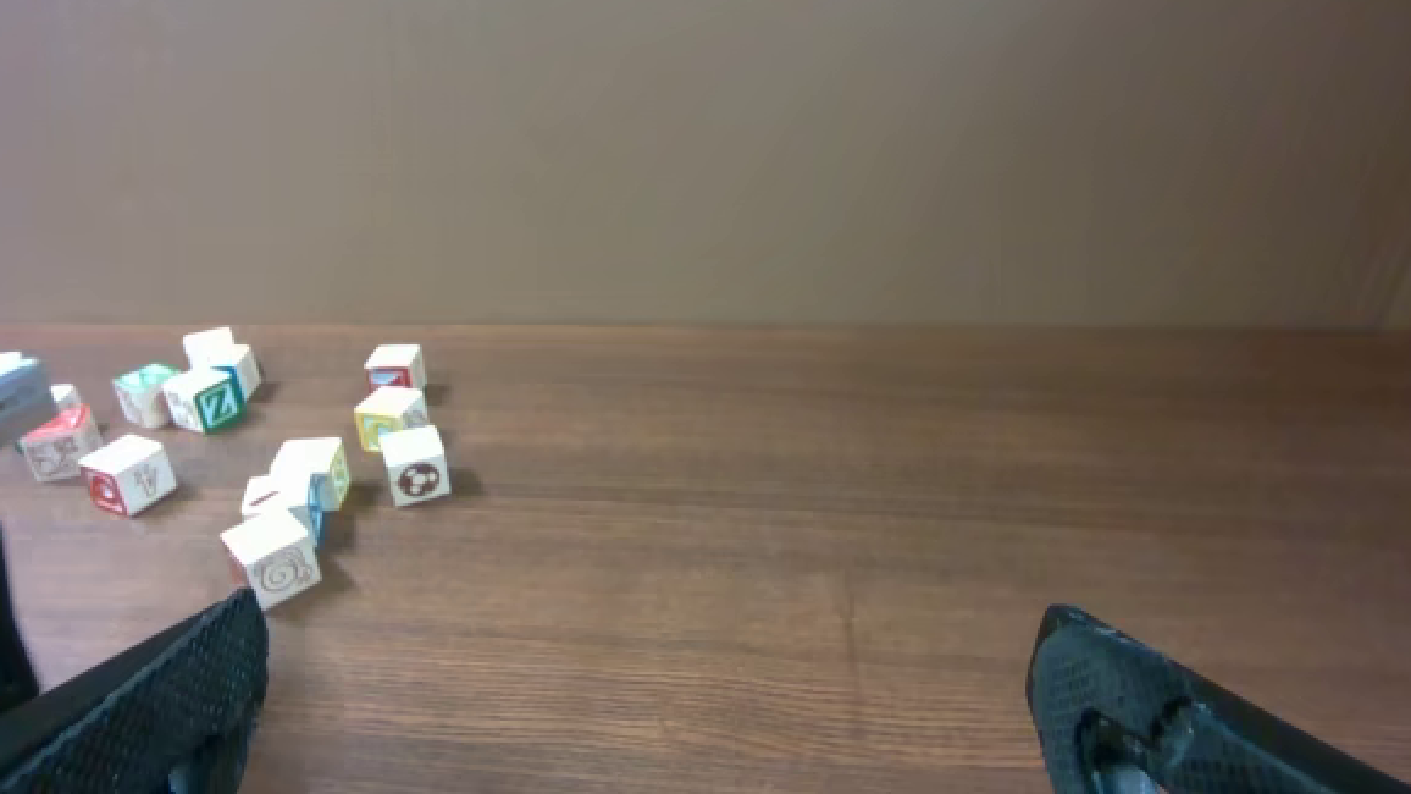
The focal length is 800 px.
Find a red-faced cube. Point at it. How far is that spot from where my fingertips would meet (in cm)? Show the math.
Where the fingertips would meet: pixel (647, 643), depth ≈ 9.5 cm
Red-faced cube: pixel (128, 472), depth ≈ 42.1 cm
Ahead = object depth − fingertip depth = 42.1 − 9.5 = 32.6 cm
Right of the fingertips ≈ -27.9 cm
Down from the fingertips ≈ 3.0 cm
Distance = √(ahead² + right² + down²) = √(32.6² + (-27.9)² + 3.0²) = 43.0 cm
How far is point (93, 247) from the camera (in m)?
0.644
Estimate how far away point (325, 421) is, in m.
0.512
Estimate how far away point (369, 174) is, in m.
0.600
